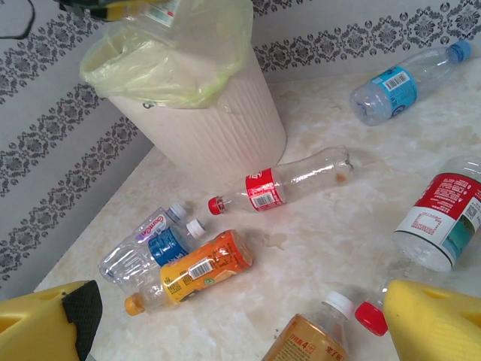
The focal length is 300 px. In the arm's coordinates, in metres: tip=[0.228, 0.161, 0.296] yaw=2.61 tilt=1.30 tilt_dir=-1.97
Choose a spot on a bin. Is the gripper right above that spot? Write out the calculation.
Bin: at (214, 131)
Where the gripper would land: below the image
Gap right in the image ≈ -0.106 m
Gap up in the image ≈ 0.339 m
Image right, in the arm's axes = (cos(yaw), sin(yaw)) = (cos(2.61), sin(2.61)) = (-0.862, 0.507)
Image up, in the arm's axes = (-sin(yaw), cos(yaw)) = (-0.507, -0.862)
Move = gap right * image right + gap up * image up = -0.106 * (-0.862, 0.507) + 0.339 * (-0.507, -0.862) = (-0.081, -0.346) m
Goal = tip + move = (0.228, 0.161) + (-0.081, -0.346) = (0.147, -0.185) m
Distance to move = sqrt((-0.081)^2 + (-0.346)^2) = 0.355 m
Lined up (within 0.02 m)? 0.355 >= 0.02, so no
